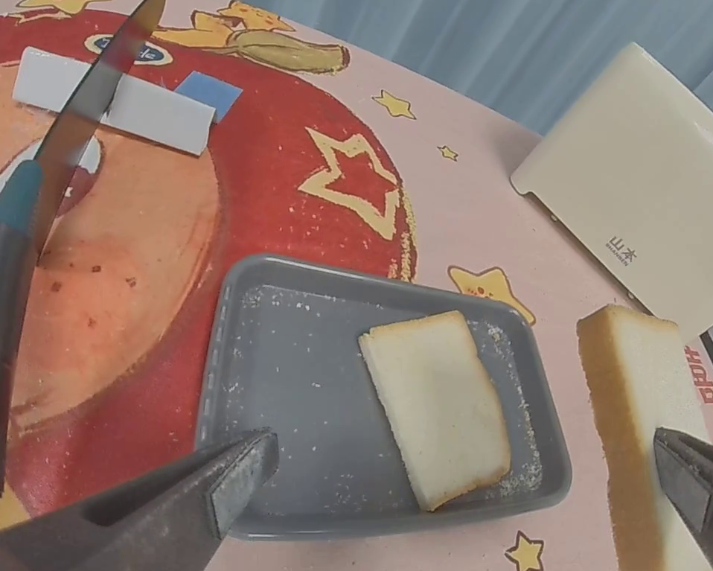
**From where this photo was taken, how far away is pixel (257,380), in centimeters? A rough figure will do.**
It's 15 cm away.

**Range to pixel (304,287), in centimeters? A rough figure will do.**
Estimated at 18 cm.

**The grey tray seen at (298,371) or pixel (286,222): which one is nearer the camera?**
Pretty sure it's the grey tray seen at (298,371).

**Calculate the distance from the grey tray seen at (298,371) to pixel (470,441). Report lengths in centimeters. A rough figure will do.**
7 cm

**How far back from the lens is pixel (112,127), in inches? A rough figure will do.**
Roughly 8 in.

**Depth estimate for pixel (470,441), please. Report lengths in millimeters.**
Somewhere near 149 mm.

